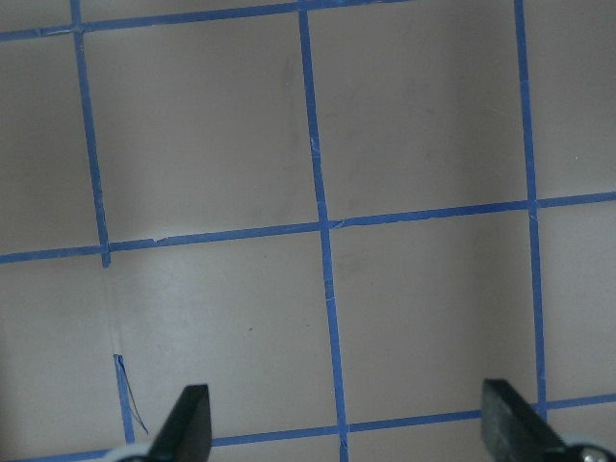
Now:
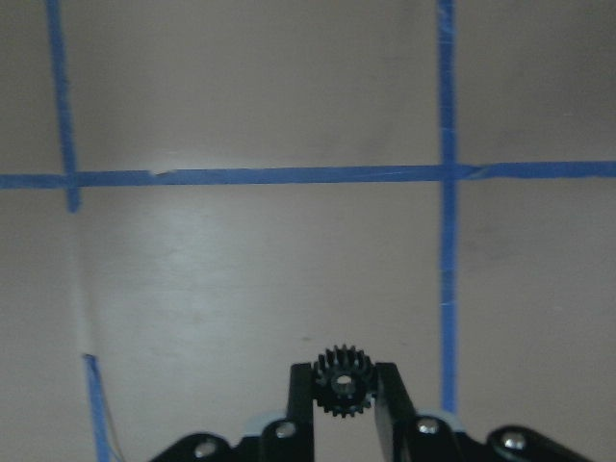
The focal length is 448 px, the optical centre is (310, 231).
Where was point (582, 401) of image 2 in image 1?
[415, 349]
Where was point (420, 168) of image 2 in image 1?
[307, 225]
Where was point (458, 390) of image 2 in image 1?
[344, 350]
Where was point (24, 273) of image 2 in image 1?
[75, 307]
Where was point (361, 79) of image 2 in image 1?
[270, 179]
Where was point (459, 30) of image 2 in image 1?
[320, 150]
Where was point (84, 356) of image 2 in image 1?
[114, 356]
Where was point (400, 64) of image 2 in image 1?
[291, 169]
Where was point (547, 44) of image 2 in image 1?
[367, 154]
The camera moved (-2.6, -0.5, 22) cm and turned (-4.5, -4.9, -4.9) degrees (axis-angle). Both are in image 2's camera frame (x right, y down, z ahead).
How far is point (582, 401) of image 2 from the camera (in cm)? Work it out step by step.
Same point in image 1: (415, 349)
Lens distortion: small
With the camera's turn undone = (415, 349) rotated by (4.5, 4.9, 4.9) degrees = (445, 324)
Shift in x = 445 − 582 = -137 px
Pixels from centre = 445 − 310 = 135 px
Depth = (focal length × move right − pixels from centre × move ahead) / shift = (448 × (-2.6) − 135 × 22) / (-137) = (-1164.8 − 2970) / (-137) = -4134.8 / (-137) = 30.2 cm
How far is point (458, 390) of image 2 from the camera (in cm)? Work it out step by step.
Same point in image 1: (344, 350)
Lens distortion: small
With the camera's turn undone = (344, 350) rotated by (4.5, 4.9, 4.9) degrees = (373, 318)
Shift in x = 373 − 458 = -85 px
Pixels from centre = 373 − 310 = 63 px
Depth = (focal length × move right − pixels from centre × move ahead) / shift = (448 × (-2.6) − 63 × 22) / (-85) = (-1164.8 − 1386) / (-85) = -2550.8 / (-85) = 30.0 cm
